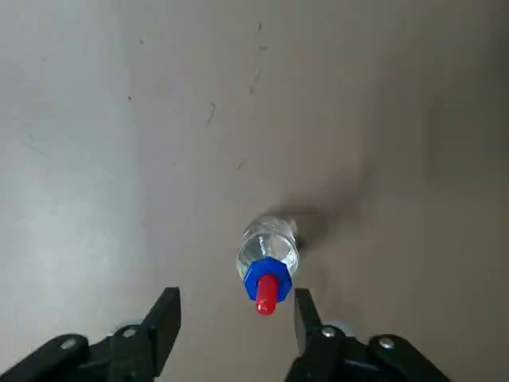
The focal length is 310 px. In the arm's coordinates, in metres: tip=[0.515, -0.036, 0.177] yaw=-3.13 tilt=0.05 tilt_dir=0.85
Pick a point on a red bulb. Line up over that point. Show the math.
Red bulb: pixel (267, 294)
Where the gripper would land: (252, 222)
Offset right in the picture ≈ 0.015 m
Offset up in the picture ≈ -0.023 m
Picture right, in the arm's axes = (cos(yaw), sin(yaw)) = (cos(-3.13), sin(-3.13)) = (-1.000, -0.012)
Picture up, in the arm's axes = (-sin(yaw), cos(yaw)) = (0.012, -1.000)
Move = offset right × picture right + offset up × picture up = 0.015 × (-1.000, -0.012) + (-0.023) × (0.012, -1.000) = (-0.015, 0.023) m
New position = tip + move = (0.515, -0.036) + (-0.015, 0.023) = (0.500, -0.013) m
Length of the move = √((-0.015)² + 0.023²) = 0.027 m
Already lined up (within 0.02 m)? 0.027 ≥ 0.02, so no
